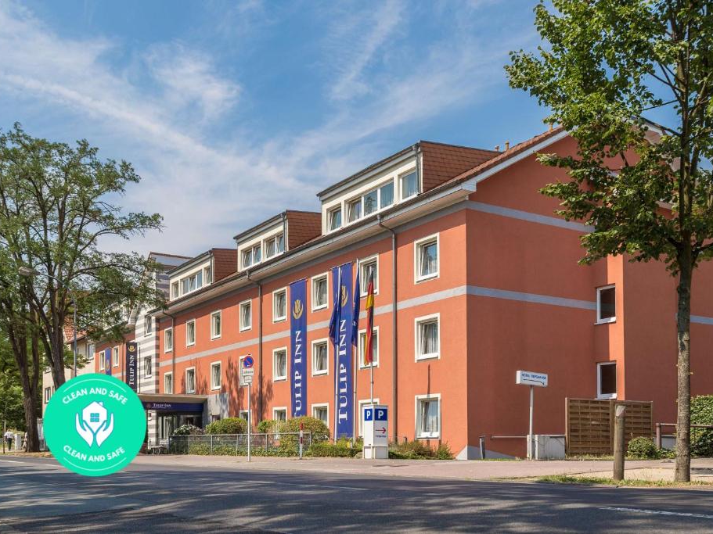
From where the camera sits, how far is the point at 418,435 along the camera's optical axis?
99.8 feet

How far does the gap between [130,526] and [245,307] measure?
35.0m

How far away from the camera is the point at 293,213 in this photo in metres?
41.3

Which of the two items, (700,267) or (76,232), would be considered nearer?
(700,267)

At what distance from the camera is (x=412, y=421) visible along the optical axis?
101ft

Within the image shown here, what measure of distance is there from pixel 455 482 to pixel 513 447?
41.9 ft

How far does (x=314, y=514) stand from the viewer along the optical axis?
34.1 feet

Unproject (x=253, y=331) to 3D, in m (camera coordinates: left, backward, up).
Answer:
(4.96, -42.95, -3.14)

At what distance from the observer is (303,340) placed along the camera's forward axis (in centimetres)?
3815

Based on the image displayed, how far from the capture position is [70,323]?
160 ft

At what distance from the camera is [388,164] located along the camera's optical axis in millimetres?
33771

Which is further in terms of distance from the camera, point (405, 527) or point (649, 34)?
point (649, 34)

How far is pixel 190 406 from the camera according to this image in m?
47.8

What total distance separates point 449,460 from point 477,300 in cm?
546

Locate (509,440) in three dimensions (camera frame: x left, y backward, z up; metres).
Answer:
(-5.04, -29.08, -5.70)

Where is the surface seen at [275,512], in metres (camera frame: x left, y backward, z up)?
(0.98, -10.73, -2.97)

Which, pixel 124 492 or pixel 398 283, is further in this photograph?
pixel 398 283

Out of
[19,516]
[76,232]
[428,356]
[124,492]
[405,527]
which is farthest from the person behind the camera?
[76,232]

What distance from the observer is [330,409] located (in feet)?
117

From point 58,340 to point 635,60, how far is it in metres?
34.4

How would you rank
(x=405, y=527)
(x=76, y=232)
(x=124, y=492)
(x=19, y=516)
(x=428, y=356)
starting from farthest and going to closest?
(x=76, y=232) > (x=428, y=356) > (x=124, y=492) > (x=19, y=516) > (x=405, y=527)

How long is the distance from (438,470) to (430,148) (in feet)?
46.4

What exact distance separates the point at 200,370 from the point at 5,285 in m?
11.5
